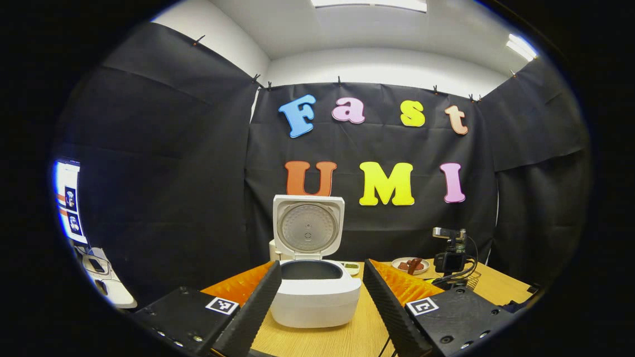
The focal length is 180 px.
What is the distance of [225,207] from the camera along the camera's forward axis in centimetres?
91.2

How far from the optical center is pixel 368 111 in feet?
3.626

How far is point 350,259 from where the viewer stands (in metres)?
0.955

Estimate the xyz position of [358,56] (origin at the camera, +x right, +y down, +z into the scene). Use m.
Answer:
(0.440, -1.628, 1.567)

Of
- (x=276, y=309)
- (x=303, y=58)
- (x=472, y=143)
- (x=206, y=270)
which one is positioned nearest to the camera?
(x=276, y=309)

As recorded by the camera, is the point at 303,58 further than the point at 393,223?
Yes

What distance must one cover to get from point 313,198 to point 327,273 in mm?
279

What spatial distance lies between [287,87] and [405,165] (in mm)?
1081

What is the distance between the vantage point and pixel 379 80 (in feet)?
3.736

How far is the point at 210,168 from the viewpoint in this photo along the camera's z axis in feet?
2.727

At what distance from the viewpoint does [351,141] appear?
1.098 m

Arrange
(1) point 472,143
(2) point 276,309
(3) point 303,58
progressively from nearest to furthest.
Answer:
(2) point 276,309 < (1) point 472,143 < (3) point 303,58

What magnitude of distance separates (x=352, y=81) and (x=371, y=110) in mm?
335

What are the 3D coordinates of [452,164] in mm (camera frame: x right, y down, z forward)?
(897, -114, 932)

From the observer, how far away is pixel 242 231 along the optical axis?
1.006 meters

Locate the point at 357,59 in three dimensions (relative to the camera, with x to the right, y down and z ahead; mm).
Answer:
(421, -1559, 1561)

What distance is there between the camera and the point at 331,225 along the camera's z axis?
1.805ft

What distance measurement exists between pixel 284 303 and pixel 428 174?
109.7 centimetres

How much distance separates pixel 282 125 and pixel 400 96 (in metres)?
0.891

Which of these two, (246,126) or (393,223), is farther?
(246,126)

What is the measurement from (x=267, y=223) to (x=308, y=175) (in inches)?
17.02

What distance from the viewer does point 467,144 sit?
0.925 m

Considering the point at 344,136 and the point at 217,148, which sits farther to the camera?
the point at 344,136
